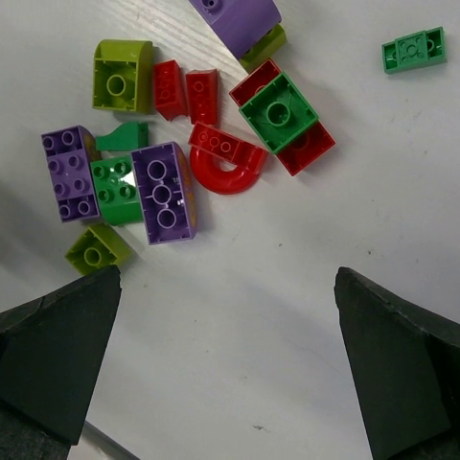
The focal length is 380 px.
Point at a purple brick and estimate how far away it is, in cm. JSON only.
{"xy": [162, 172], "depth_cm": 25.2}
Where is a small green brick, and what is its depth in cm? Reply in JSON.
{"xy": [113, 177], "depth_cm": 25.2}
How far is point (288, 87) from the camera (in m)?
0.203
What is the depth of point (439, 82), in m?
0.221
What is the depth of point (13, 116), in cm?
28.3
